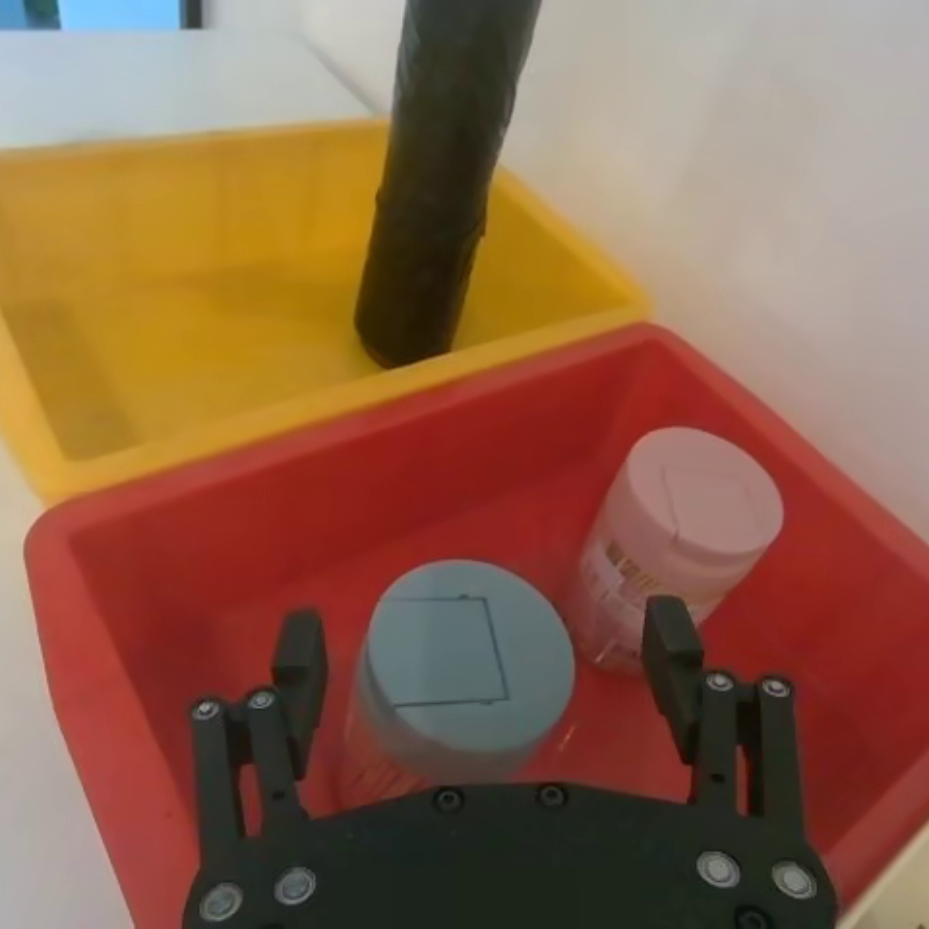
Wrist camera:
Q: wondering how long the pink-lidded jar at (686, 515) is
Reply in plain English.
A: Approximately 85 millimeters.
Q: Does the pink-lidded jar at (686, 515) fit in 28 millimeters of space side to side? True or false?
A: false
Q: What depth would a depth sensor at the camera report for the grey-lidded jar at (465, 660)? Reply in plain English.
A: That's 172 millimeters.
